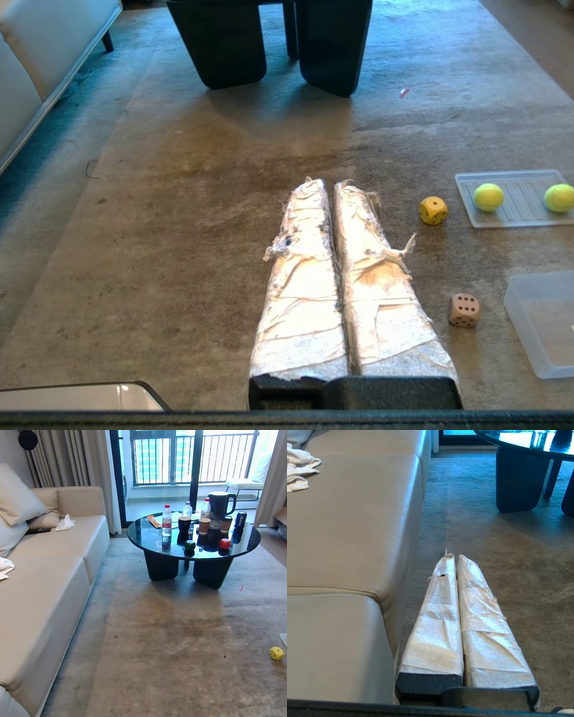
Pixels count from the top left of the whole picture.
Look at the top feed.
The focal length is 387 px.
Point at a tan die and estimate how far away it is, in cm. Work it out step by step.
Pixel: (464, 310)
Opposite edges: (464, 293), (464, 328)
Span in the image = 328 - 293 = 35 px
Real span: about 6.7 cm
Depth = focal length * real span / span in the image = 387 * 6.7 / 35 = 74.1 cm
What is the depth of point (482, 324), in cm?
75.4
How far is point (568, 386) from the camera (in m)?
0.669
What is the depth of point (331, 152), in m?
1.127
